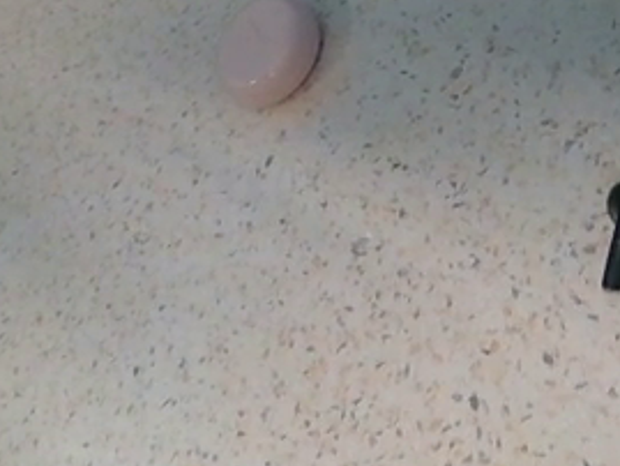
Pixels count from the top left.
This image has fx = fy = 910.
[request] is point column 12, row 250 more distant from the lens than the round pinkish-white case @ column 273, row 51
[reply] yes
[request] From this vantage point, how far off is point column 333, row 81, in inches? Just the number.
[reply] 14.4
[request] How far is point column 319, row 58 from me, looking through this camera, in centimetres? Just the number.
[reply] 37.4
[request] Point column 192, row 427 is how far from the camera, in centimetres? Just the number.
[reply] 35.1
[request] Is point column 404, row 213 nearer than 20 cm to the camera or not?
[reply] no
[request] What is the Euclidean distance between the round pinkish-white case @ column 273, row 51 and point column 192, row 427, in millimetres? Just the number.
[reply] 152
